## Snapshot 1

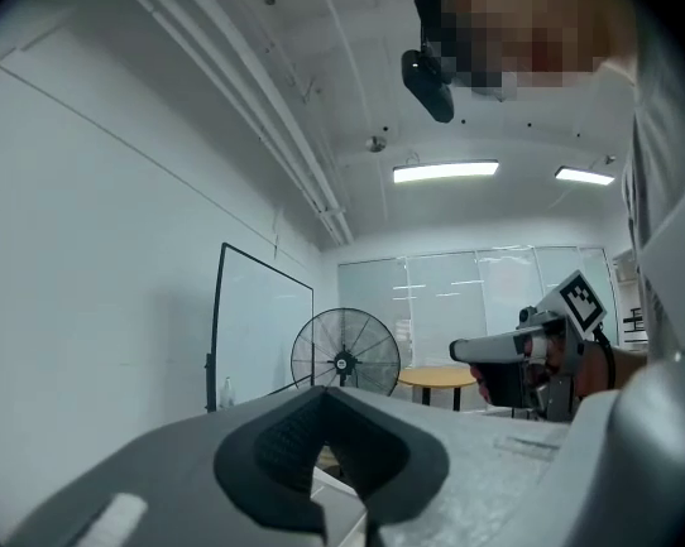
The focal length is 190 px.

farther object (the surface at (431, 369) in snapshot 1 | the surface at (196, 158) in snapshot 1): the surface at (431, 369) in snapshot 1
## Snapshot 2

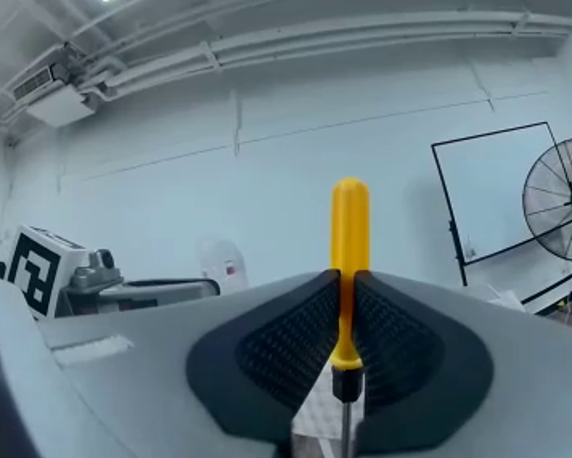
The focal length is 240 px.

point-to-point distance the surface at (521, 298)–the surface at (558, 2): 3.14m
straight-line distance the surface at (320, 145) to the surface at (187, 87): 1.67m
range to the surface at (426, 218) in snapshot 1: 2.89m
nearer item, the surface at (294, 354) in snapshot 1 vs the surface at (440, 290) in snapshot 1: the surface at (294, 354) in snapshot 1
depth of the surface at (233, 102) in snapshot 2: 2.19m
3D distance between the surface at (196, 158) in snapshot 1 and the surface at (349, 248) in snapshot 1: 2.40m
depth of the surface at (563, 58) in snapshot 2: 1.09m
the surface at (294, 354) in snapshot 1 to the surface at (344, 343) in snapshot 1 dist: 0.36m
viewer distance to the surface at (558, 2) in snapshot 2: 0.72m
